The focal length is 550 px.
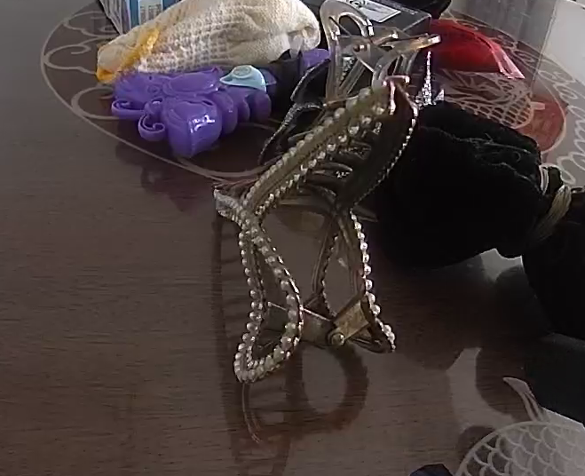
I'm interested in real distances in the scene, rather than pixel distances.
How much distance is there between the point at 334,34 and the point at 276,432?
0.14 m

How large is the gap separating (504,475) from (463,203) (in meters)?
0.08

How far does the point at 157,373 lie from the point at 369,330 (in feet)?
0.17

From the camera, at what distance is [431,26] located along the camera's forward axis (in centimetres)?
30.2

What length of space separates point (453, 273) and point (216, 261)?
7.8 centimetres

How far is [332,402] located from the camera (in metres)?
0.13

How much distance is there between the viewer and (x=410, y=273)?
0.572 feet

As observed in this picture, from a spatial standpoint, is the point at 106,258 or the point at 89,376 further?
the point at 106,258

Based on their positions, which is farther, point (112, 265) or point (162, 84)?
point (162, 84)

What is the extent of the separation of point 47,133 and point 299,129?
0.10 metres

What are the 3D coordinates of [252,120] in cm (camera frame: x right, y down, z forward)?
(-1.5, -4.6, 21.3)

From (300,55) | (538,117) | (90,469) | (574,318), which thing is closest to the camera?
(90,469)

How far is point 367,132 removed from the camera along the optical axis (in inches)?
3.49

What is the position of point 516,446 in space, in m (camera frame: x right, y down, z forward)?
(0.063, 0.053, 0.132)

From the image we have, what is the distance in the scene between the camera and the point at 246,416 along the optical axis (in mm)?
126

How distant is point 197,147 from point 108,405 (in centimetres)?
9.9

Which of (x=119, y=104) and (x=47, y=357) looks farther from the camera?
(x=119, y=104)

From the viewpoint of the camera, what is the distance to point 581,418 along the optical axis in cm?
11.2

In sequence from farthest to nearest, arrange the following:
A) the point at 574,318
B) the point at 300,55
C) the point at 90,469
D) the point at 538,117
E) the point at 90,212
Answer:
the point at 538,117 → the point at 300,55 → the point at 90,212 → the point at 574,318 → the point at 90,469

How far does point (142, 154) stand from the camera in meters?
0.20

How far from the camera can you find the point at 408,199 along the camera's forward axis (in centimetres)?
16.9

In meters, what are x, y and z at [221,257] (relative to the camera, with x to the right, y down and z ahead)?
(-0.021, 0.006, 0.165)

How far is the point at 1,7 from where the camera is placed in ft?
1.08
